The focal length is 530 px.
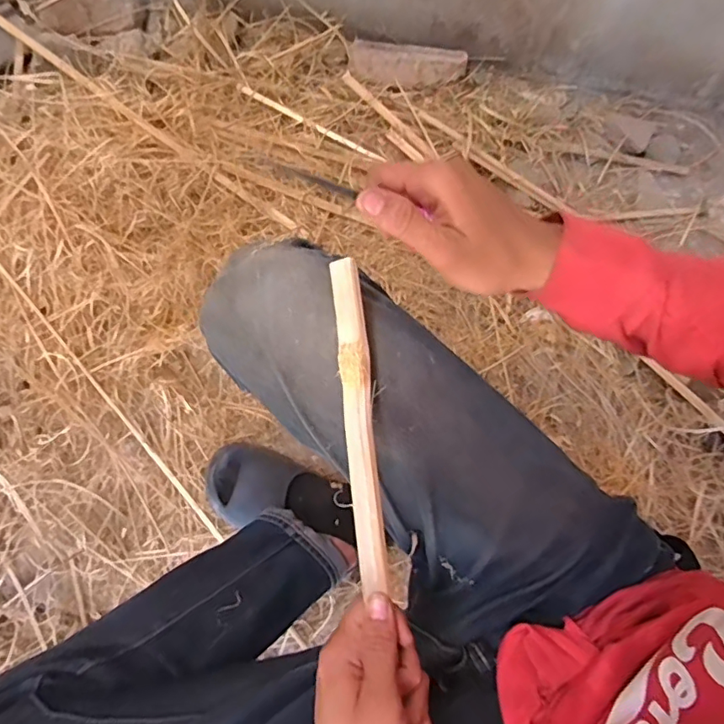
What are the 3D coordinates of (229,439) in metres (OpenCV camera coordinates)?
(-0.206, 0.121, 0.827)

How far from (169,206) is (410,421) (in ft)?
2.212

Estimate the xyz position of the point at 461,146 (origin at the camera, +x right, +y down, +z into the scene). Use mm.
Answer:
(162, -350, 860)

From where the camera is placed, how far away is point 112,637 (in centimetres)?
48.0

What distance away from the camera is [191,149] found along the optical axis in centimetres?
89.7

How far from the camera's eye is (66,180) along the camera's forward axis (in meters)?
0.847

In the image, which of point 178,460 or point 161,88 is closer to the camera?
point 178,460

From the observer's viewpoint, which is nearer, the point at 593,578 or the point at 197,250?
the point at 593,578

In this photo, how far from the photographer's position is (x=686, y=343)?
36.7cm

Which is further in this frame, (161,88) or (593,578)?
(161,88)

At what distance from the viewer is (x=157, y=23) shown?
1001 mm

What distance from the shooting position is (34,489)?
79.2cm

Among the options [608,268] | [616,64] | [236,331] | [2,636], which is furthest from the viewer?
[616,64]

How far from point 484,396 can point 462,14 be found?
0.770 m

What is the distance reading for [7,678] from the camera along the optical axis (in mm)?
434

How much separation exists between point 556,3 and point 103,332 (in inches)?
34.58

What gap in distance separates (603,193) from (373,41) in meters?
0.496

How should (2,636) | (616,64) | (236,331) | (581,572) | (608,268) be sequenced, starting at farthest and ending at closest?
(616,64) → (2,636) → (581,572) → (236,331) → (608,268)

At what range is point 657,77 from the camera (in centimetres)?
90.7

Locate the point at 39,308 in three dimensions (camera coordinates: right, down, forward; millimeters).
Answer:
(-507, -84, 835)

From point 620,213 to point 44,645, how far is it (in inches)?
44.81

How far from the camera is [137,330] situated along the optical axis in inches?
32.33

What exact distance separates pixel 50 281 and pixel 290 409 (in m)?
0.646
